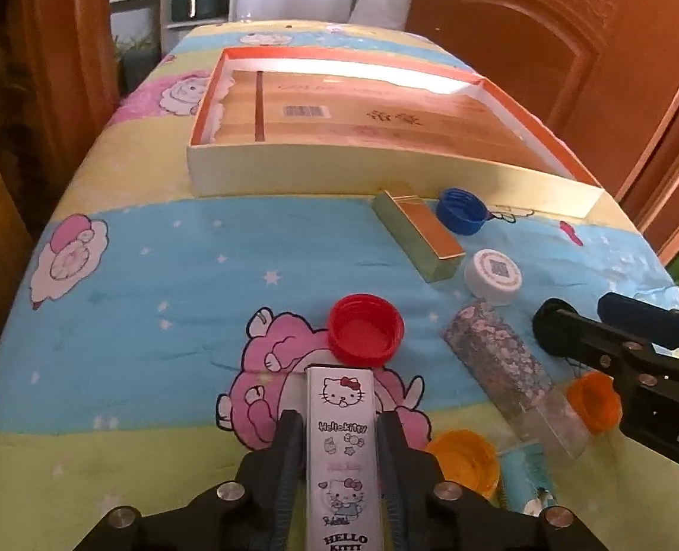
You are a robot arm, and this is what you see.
Say which is more distant from the camera: the Hello Kitty box located at column 345, row 478 or the red cap located at column 365, row 337.
The red cap

Any idea how far the Hello Kitty box located at column 345, row 478 is from the spot at column 98, row 213? Give it in m. Round it.
Around 0.19 m

In this picture, how far from the camera is the spot at column 367, row 241? Give it in m. Round it.
Around 0.19 m

Can you tell how far the spot at column 119, row 129 is from the camera? Give it in m. Round it.
Around 0.25 m

how far is the red cap located at column 365, row 337 from the spot at column 119, row 129 in real life
Give it in m. Round it.
Around 0.27 m

Any idea how far the spot at column 150, row 448 is from the spot at column 367, row 241? Give it in m. Round it.
Around 0.14 m

Not the pixel distance, the real one: how far is the spot at column 186, row 454 from the spot at column 599, row 518? Give it in m. Round it.
Around 0.18 m

